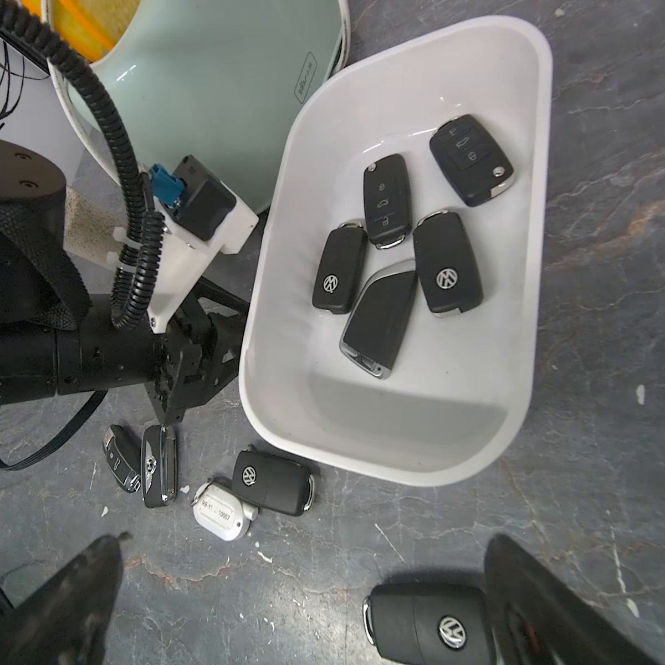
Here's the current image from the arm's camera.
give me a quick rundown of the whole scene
A white plastic bin holding black car key fobs sits on a grey marbled surface, with more fobs lying outside it, one next to a white tag. A black robot arm with a gripper and a corrugated cable comes in from the left. Part of a pale green container is visible at the top, and blurry dark gripper fingers show at the bottom.
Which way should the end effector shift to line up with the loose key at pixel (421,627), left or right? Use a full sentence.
For alignment with the loose key at pixel (421,627), the direction of travel is right.
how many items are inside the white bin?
Five
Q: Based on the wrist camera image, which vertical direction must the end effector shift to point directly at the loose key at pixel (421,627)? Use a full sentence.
For pointing at the loose key at pixel (421,627), the required shift in the wrist image is down.
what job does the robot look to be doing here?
It looks like it's moving car key fobs between the table and a white bin.
